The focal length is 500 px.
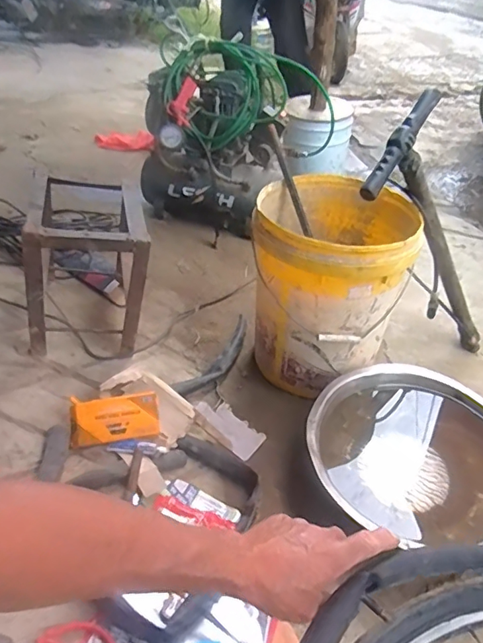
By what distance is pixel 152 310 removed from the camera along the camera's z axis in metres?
1.183

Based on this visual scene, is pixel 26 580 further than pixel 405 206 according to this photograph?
No

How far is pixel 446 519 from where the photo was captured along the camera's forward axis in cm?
82.7

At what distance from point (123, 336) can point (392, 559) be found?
70.0 cm

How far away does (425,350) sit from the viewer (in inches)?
47.34

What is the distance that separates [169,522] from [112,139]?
2.008 metres

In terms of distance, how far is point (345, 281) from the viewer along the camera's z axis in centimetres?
82.9

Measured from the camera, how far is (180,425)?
888 mm

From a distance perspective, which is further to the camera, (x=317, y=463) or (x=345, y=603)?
(x=317, y=463)

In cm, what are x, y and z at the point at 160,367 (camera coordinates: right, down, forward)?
(-17.1, 9.8, 105.5)

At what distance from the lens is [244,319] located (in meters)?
1.192

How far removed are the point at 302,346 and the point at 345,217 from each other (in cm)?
32.3

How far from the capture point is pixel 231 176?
149.9cm

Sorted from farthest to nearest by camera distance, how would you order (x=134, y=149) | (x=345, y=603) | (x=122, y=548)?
(x=134, y=149) > (x=345, y=603) > (x=122, y=548)

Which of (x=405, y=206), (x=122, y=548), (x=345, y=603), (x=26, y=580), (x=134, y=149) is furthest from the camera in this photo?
(x=134, y=149)

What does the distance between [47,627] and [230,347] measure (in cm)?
62.4

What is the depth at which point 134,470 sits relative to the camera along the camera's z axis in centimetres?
80.9

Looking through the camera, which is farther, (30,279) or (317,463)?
(30,279)

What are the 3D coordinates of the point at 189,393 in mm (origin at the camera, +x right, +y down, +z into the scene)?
(-104, 145, 998)

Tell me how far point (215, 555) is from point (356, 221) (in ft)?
2.739

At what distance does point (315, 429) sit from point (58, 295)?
0.693 meters

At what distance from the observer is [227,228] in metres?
1.567

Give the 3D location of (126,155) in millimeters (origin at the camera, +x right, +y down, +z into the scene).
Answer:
(-476, -689, 2085)
